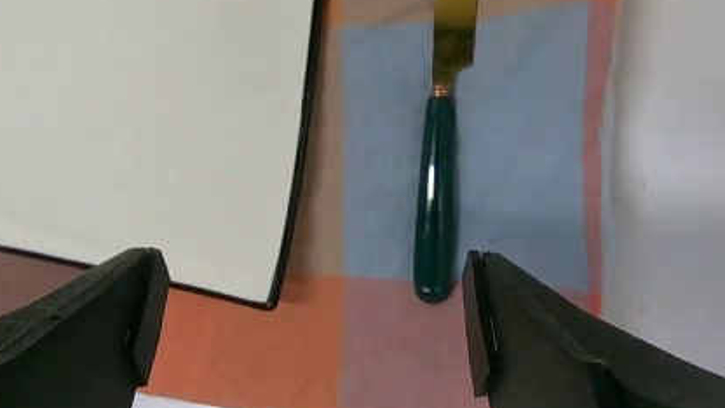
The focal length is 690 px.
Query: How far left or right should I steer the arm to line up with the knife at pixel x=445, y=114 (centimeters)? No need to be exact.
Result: right: 5
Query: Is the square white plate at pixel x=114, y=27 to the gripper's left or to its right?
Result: left
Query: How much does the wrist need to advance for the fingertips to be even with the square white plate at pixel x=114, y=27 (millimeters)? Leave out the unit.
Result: 167
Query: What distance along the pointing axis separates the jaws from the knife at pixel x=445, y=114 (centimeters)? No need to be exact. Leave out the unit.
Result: 11
